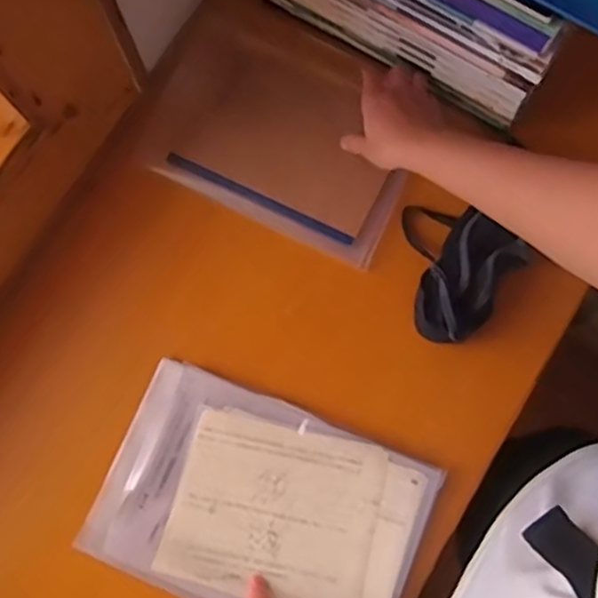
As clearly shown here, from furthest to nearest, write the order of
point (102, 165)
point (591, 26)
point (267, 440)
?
1. point (102, 165)
2. point (267, 440)
3. point (591, 26)

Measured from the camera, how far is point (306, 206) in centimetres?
68.0

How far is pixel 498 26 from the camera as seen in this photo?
531 millimetres

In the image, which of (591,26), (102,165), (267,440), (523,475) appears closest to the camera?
(591,26)

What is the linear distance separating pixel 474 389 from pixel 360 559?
192 mm

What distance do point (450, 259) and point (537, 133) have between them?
174 mm

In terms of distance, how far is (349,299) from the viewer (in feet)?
2.218

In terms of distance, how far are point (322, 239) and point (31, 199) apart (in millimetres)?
273

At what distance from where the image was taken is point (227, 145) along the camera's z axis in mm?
688

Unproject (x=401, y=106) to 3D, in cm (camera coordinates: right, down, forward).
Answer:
(9.3, -17.4, 60.9)

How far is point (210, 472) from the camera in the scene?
2.075ft

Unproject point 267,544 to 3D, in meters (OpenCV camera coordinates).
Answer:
(-0.027, 0.222, 0.619)

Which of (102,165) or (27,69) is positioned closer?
(27,69)

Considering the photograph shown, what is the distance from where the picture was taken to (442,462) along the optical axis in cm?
66.1

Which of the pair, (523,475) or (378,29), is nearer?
(378,29)

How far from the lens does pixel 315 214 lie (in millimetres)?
679

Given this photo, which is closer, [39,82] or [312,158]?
[39,82]

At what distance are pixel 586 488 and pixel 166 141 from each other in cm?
50.0

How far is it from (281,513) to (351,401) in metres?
0.127

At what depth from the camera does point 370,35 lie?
667 mm

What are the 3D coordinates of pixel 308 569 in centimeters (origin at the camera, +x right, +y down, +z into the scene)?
(1.0, 24.3, 61.5)

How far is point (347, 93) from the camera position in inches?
27.40

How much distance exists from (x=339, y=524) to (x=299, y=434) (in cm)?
8.8
